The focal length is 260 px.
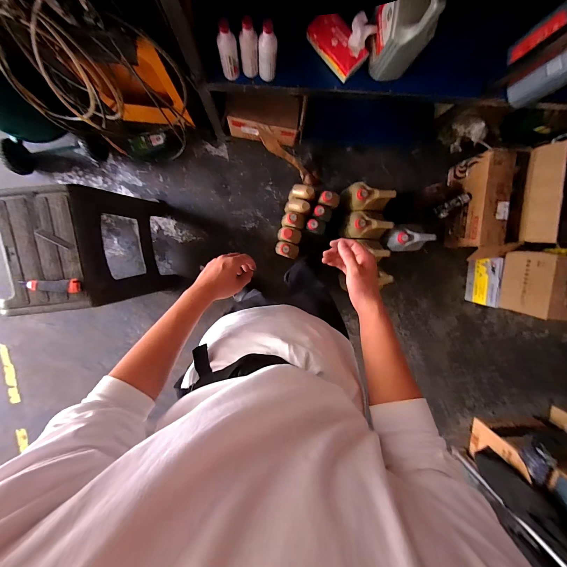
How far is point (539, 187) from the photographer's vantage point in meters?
1.17

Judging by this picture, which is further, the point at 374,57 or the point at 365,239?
the point at 365,239

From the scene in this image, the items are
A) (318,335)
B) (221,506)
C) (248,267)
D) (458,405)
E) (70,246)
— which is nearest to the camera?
(221,506)

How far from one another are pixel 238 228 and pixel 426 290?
1.11 m

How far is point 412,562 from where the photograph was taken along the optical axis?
0.564 feet

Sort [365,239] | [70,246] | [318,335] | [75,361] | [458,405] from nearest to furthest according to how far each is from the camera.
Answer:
[318,335] → [70,246] → [365,239] → [75,361] → [458,405]

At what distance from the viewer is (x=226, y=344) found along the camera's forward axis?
461mm

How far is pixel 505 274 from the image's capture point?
1.30 meters

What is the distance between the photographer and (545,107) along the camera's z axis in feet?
3.71

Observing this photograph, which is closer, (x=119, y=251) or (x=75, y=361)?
(x=119, y=251)

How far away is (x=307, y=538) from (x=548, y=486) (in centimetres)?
180.6

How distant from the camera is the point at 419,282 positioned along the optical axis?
1511 millimetres

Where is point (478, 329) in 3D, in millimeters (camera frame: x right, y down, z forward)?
(1158, 272, 1566)

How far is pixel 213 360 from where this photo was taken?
0.43 m

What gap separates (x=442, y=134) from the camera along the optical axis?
4.297 ft

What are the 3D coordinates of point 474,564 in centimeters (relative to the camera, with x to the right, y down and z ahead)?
(13.8, 20.3, 18.9)

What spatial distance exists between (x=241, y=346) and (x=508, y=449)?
1.79 metres

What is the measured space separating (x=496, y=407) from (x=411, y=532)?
6.608ft

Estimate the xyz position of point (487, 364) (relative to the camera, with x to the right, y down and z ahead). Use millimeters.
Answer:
(1229, 486, 1588)

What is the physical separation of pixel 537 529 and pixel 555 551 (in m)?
0.08

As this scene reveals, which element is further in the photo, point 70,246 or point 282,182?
point 282,182

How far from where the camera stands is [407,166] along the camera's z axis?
1.43m

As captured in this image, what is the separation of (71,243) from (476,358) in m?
2.04
